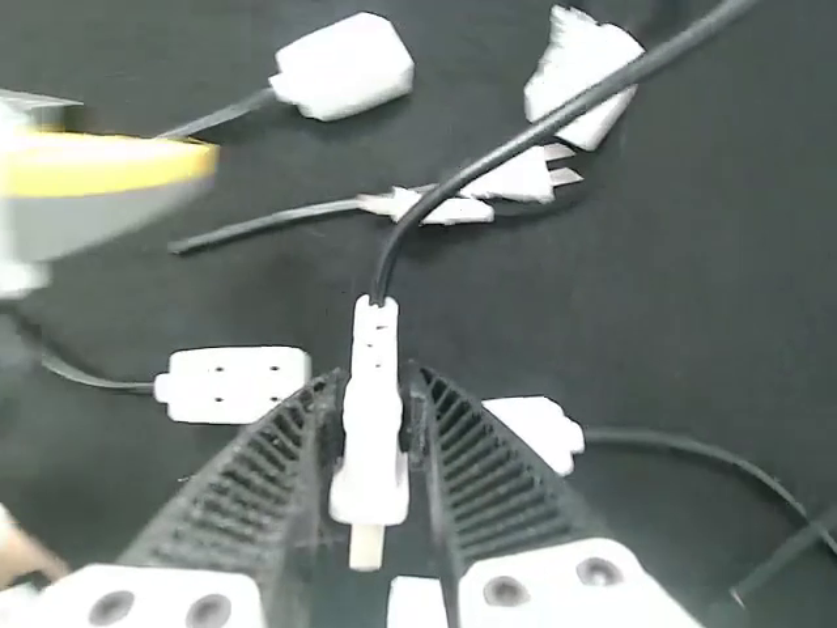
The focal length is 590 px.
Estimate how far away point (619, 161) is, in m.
0.275
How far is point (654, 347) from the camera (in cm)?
25.2
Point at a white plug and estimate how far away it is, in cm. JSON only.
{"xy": [225, 385], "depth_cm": 23.4}
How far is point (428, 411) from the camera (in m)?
0.117
